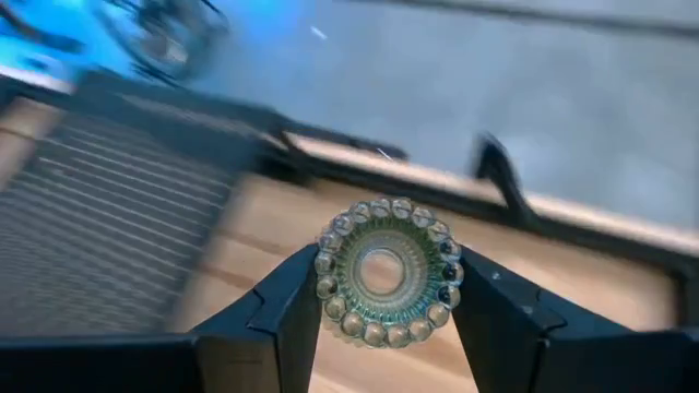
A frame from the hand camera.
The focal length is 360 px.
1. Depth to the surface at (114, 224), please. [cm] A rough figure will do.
28 cm
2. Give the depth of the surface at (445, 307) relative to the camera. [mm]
85 mm
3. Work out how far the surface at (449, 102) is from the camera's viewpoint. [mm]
1454 mm
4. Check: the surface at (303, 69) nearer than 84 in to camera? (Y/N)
Y
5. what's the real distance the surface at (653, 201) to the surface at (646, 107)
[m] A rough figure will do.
0.39 m
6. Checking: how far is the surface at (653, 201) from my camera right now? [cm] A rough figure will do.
115 cm
